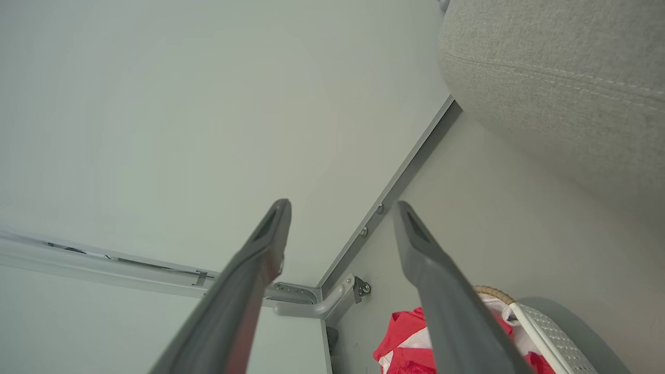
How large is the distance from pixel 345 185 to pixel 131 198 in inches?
22.11

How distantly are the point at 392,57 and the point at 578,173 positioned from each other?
452 millimetres

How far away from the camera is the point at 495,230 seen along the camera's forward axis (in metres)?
0.511

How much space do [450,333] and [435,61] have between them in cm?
65.9

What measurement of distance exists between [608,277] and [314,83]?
0.609 metres

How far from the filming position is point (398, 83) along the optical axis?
0.607 m

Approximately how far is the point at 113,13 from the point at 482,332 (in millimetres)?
667

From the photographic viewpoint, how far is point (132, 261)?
0.741 metres

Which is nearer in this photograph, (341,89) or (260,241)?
(260,241)

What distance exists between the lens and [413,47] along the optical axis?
0.567m

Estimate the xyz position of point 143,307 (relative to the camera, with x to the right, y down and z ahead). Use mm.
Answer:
(-487, 312, 638)

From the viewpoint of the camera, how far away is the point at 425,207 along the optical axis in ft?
2.322

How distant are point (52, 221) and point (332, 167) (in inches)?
29.26

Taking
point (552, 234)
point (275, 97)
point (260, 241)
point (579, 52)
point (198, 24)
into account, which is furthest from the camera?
point (275, 97)

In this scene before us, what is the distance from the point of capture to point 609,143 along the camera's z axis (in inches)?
6.37

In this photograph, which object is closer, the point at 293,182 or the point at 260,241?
the point at 260,241

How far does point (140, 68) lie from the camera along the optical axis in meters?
0.489

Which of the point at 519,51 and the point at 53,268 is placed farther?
the point at 53,268

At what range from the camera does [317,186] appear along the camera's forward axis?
2.382 feet

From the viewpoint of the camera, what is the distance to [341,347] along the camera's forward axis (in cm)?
84.2

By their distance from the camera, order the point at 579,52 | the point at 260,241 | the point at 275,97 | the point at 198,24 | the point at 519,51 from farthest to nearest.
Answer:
1. the point at 275,97
2. the point at 198,24
3. the point at 519,51
4. the point at 579,52
5. the point at 260,241

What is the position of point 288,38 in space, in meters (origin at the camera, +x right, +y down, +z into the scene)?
(-0.091, -0.303, 0.518)

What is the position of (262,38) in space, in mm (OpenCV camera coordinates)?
(-141, -300, 509)
